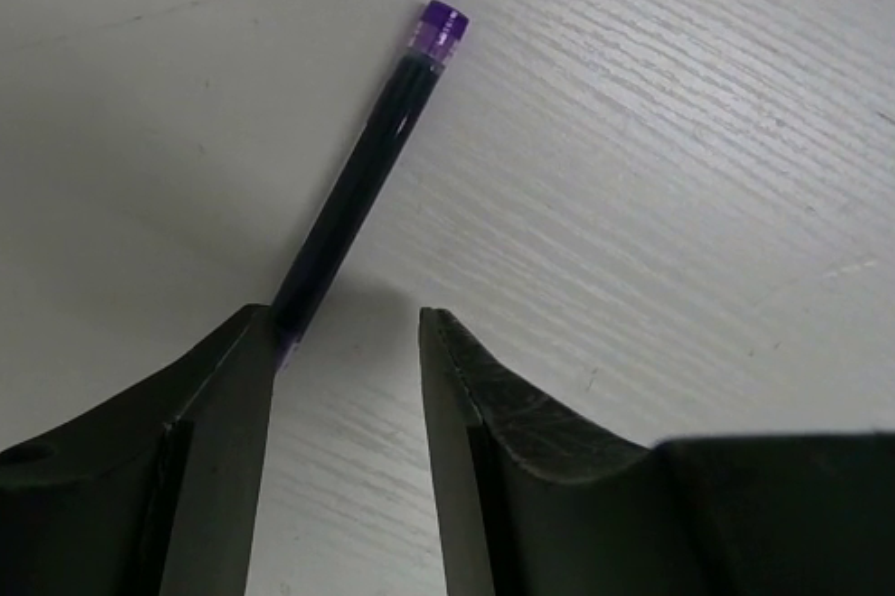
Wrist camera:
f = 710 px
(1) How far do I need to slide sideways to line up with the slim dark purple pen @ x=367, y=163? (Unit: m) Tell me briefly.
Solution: Probably 0.005 metres to the right.
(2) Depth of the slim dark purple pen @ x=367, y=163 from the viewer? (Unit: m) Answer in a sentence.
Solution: I'd say 0.153 metres.
